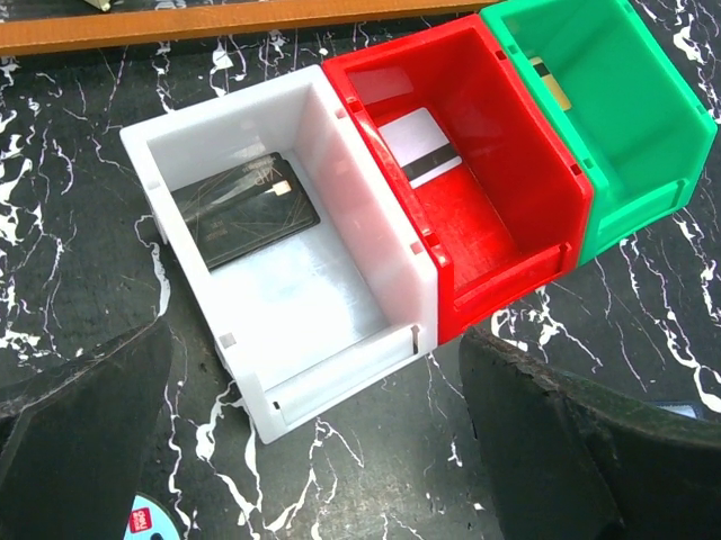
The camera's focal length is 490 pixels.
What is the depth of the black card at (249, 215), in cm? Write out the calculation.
Actual size ≈ 5.8 cm
Opposite edges: (229, 170), (263, 246)
Apparent size = sqrt((263 - 229)^2 + (246 - 170)^2) = 83 px
Depth = focal length * actual size / apparent size = 490 * 5.8 / 83 = 34.2 cm
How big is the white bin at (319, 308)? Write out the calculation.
Actual size ≈ 18.2 cm
Opposite edges: (220, 98), (364, 386)
Apparent size = sqrt((364 - 220)^2 + (386 - 98)^2) = 322 px
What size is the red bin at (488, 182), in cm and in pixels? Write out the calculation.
Actual size ≈ 18.2 cm
Opposite edges: (416, 32), (527, 292)
Apparent size = sqrt((527 - 416)^2 + (292 - 32)^2) = 283 px
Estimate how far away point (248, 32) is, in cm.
37.3
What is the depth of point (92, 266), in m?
0.306
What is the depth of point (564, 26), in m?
0.385
